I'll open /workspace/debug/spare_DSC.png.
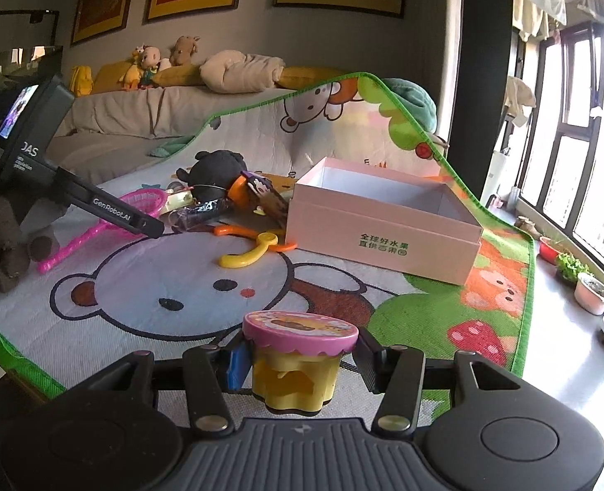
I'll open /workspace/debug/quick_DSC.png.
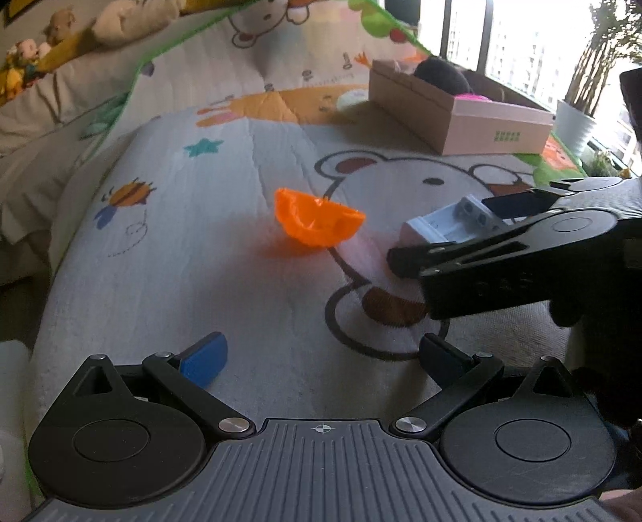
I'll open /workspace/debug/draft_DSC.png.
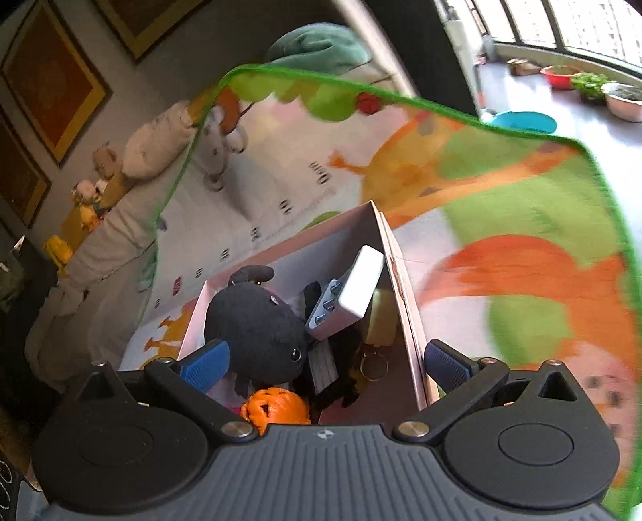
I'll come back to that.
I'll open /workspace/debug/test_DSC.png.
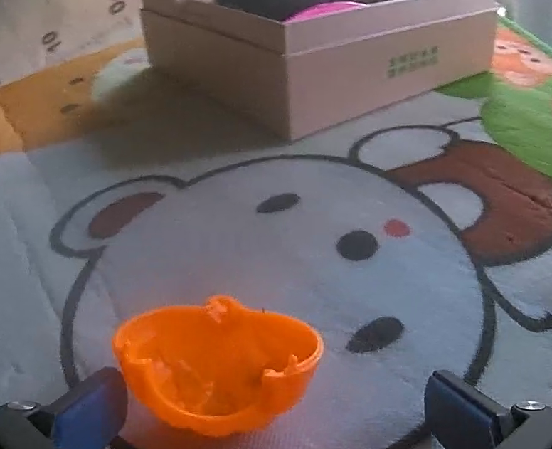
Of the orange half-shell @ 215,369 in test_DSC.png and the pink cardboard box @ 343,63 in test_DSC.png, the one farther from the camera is the pink cardboard box.
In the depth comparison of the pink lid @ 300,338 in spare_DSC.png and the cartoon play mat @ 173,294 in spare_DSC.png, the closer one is the pink lid.
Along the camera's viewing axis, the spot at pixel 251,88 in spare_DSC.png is 1288 millimeters out.
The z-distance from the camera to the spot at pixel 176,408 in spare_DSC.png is 138 millimeters.
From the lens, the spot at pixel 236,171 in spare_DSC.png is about 389 millimeters away.
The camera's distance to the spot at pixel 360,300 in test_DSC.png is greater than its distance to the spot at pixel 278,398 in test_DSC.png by 66 millimeters.
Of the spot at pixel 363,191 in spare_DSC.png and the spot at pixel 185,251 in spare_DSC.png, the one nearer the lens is the spot at pixel 185,251 in spare_DSC.png.
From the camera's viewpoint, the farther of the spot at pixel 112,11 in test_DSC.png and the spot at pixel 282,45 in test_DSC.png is the spot at pixel 112,11 in test_DSC.png.
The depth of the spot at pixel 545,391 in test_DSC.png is 157 millimeters.
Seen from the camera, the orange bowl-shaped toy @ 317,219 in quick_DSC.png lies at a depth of 188 millimeters.
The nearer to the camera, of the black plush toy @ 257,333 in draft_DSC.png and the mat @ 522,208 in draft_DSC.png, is the black plush toy.
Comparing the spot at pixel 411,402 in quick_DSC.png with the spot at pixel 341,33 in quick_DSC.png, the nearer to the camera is the spot at pixel 411,402 in quick_DSC.png.
